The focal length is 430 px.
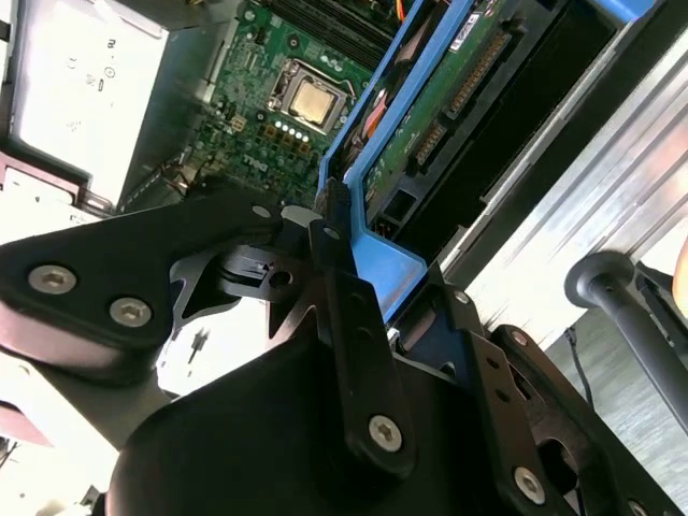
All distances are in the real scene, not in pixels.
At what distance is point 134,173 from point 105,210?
3.4 cm

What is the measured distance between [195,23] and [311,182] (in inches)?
7.24

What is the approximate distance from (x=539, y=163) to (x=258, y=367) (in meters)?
0.259

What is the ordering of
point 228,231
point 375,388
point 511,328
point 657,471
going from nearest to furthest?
1. point 375,388
2. point 228,231
3. point 511,328
4. point 657,471

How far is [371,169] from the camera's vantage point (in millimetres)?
161

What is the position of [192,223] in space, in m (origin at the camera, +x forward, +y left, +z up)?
(0.097, 0.034, 0.007)

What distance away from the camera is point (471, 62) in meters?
0.121

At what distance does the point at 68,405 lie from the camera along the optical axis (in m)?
0.064

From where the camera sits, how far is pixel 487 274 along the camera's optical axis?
522 mm

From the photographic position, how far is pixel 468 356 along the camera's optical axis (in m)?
0.099

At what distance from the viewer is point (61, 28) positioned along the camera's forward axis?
25.1cm

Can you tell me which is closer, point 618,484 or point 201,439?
point 201,439

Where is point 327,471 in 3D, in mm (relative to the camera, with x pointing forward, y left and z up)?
(64, 2, -33)

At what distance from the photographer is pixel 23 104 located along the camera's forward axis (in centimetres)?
27.4

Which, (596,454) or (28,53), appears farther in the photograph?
(28,53)

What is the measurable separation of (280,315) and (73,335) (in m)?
0.052

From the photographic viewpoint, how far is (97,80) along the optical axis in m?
0.266

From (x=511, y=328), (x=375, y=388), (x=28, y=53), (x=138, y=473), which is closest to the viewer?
(x=138, y=473)

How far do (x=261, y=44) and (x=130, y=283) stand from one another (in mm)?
364

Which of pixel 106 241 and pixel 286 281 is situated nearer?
pixel 106 241

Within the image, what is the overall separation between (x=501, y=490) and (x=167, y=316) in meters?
0.062

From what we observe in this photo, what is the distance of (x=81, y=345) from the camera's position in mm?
65

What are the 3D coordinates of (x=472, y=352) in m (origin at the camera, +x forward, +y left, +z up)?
(0.099, -0.030, -0.023)
